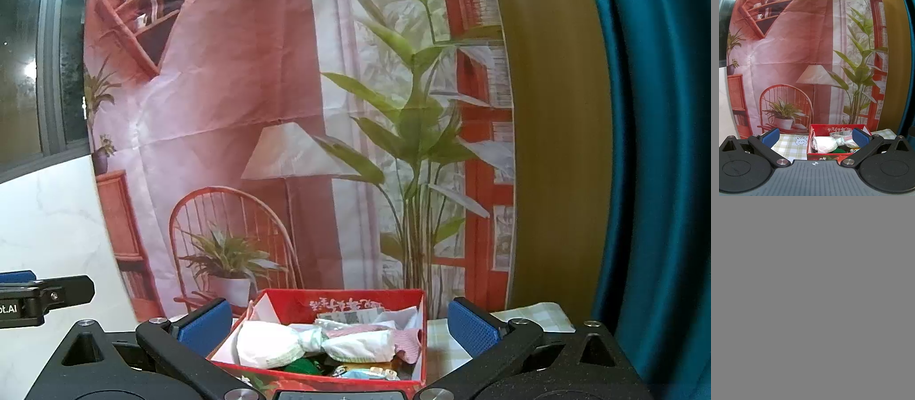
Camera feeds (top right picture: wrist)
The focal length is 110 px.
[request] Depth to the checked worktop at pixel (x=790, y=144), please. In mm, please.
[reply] Depth: 600 millimeters.
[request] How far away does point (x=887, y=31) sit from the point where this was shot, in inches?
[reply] It's roughly 22.5 inches from the lens.
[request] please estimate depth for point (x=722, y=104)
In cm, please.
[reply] Depth: 78.9 centimeters.
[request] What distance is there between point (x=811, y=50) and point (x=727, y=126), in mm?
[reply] Somewhere around 1044 millimeters.
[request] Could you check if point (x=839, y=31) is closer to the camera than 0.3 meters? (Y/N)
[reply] N
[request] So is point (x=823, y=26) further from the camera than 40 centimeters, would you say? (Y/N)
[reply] Y
